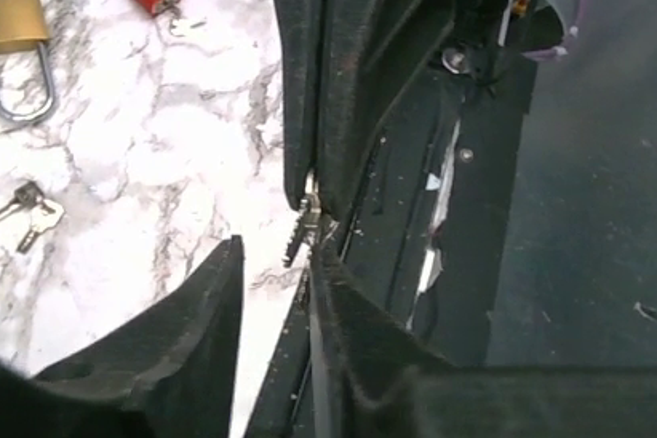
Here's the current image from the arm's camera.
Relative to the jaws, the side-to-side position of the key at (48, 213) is 17.4 centimeters to the left.
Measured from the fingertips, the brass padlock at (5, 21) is 42.7 centimeters away.
